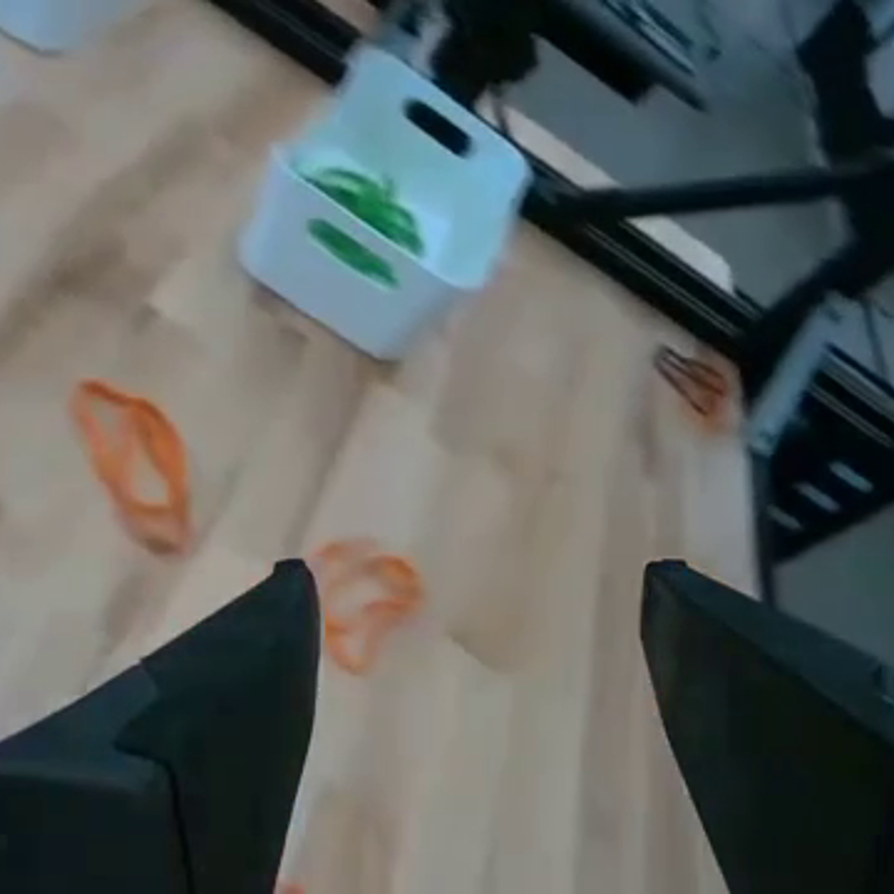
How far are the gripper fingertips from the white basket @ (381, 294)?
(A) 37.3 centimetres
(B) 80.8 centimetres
A
